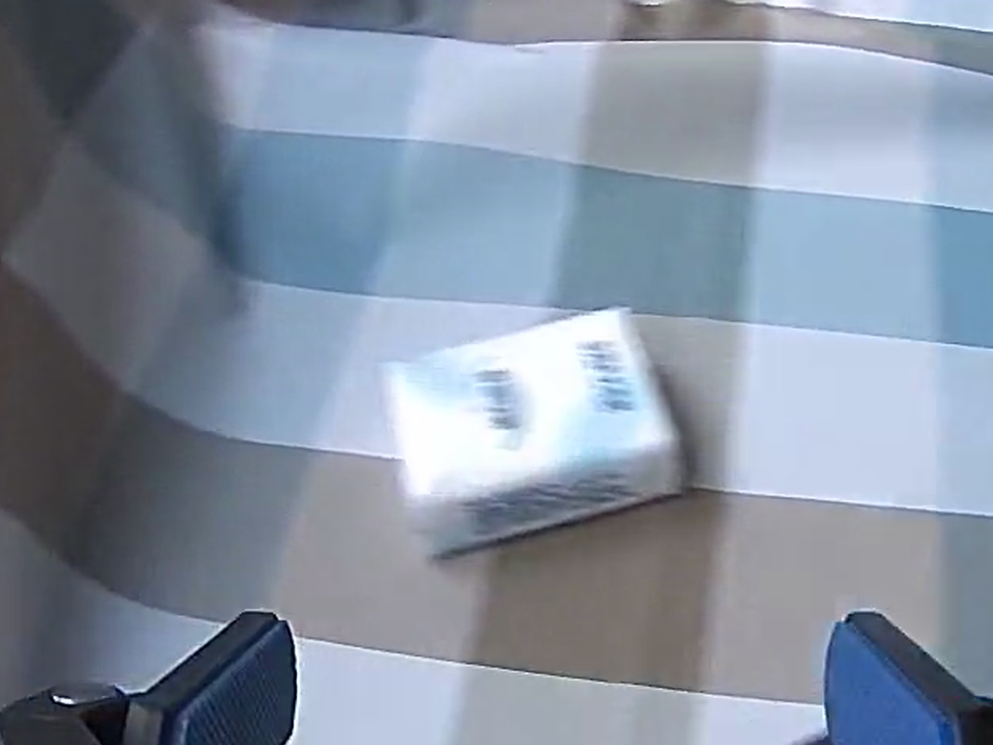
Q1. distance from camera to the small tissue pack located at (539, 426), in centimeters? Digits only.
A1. 31.0

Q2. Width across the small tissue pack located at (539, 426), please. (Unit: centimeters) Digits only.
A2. 7.2

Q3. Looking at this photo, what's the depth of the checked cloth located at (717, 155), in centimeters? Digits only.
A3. 40.4

